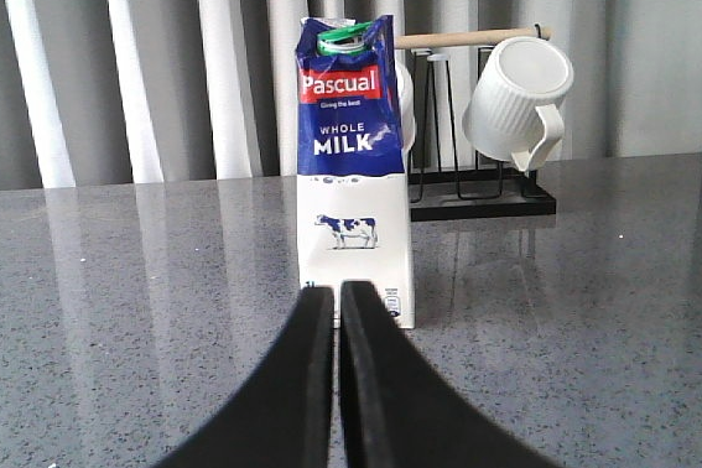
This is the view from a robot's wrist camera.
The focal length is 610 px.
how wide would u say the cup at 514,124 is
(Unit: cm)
I'd put it at 8.2 cm.
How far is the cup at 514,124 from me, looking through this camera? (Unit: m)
Around 0.561 m.
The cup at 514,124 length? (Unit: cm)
Somewhere around 11.8 cm.
